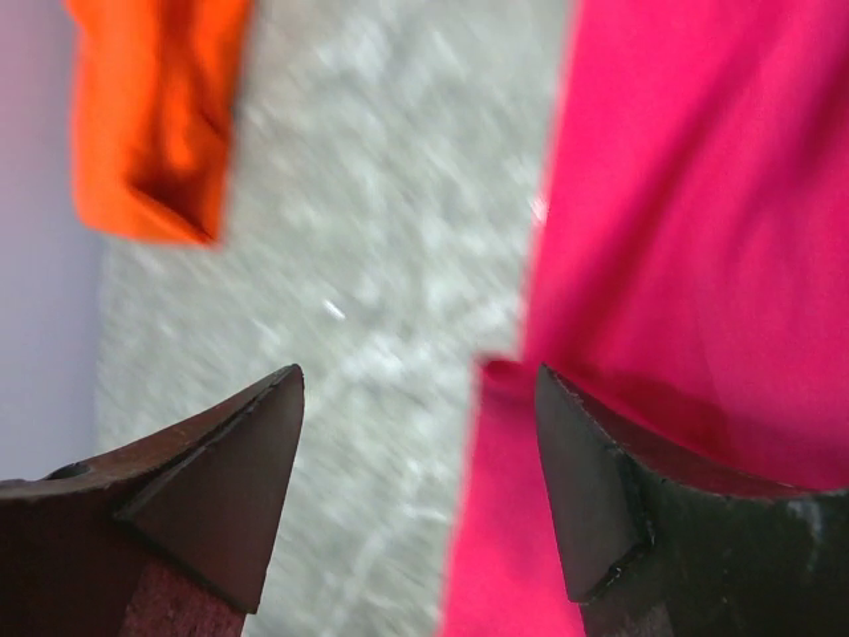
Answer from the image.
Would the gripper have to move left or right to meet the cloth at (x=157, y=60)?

Measured against the claw, the cloth at (x=157, y=60) lies left.

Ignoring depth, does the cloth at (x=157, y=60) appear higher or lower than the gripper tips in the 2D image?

The cloth at (x=157, y=60) is higher in the 2D image.

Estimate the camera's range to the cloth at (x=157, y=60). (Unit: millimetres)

The estimated depth of the cloth at (x=157, y=60) from the camera is 276 millimetres.

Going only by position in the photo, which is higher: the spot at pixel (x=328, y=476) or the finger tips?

In the photo, the finger tips appear higher than the spot at pixel (x=328, y=476).

